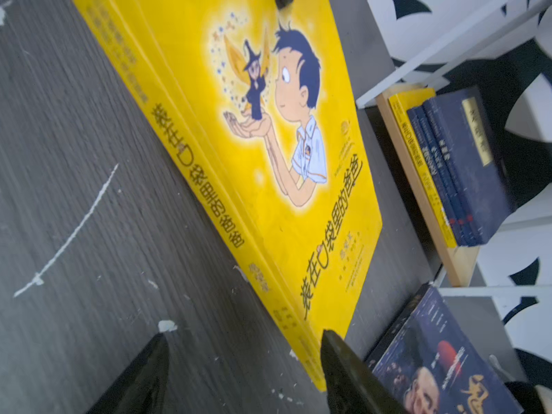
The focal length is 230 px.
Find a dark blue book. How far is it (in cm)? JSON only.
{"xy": [454, 111], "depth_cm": 31.5}
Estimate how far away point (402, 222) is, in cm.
33.9
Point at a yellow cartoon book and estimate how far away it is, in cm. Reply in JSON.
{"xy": [233, 72], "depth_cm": 9.8}
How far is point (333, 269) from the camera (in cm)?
15.4
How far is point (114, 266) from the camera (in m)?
0.13
